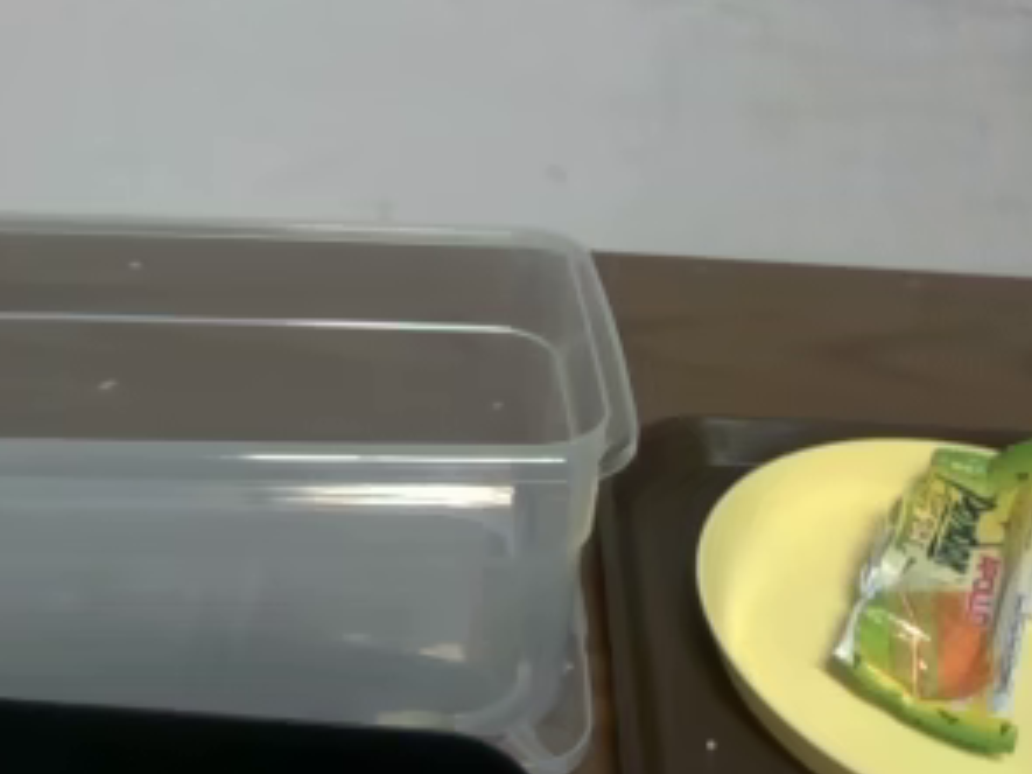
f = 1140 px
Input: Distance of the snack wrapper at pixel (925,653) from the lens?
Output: 344 millimetres.
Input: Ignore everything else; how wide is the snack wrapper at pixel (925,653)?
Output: 51 millimetres.
